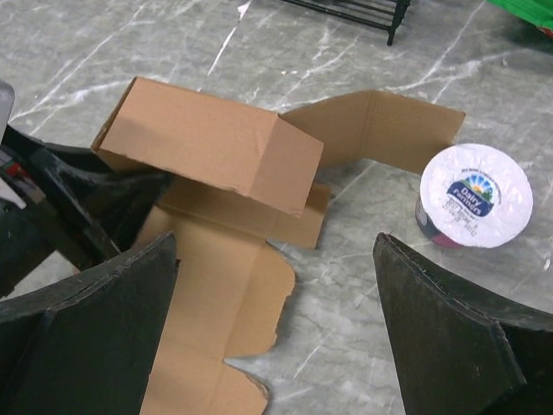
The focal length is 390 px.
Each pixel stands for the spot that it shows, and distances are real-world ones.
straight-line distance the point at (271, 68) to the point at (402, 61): 125 mm
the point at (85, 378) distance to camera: 87 mm
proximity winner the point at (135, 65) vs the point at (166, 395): the point at (166, 395)
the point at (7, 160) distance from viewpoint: 216 mm
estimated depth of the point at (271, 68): 375 mm
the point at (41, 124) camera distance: 387 mm
